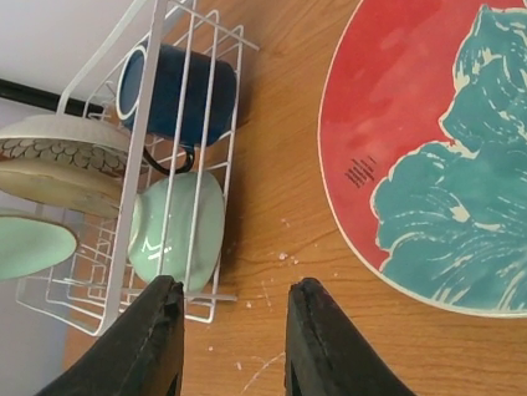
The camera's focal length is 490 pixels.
Which statement about distance from the camera is false: the dark blue mug is nearer or the teal flower @ (505, 218) is nearer?
A. the teal flower is nearer
B. the dark blue mug is nearer
Answer: B
If a tracker's offset is estimated x minus true x (rightward positive), and it put the estimate on the dark blue mug when the truth was the teal flower @ (505, 218), is the offset positive or negative?
A. negative
B. positive
Answer: A
Viewed from the camera, which direction does the teal flower @ (505, 218) move if it trades places with the dark blue mug: right or left?
A. right
B. left
Answer: B
If someone wrongly assumed the dark blue mug and the teal flower @ (505, 218) were equally far from the camera, would they underestimate or overestimate how big the dark blue mug is compared with the teal flower @ (505, 218)?
A. overestimate
B. underestimate
Answer: B
In top-left-origin pixel coordinates, would checking whether the y of the dark blue mug exceeds the y of the teal flower @ (505, 218) return true?
A. no
B. yes
Answer: A
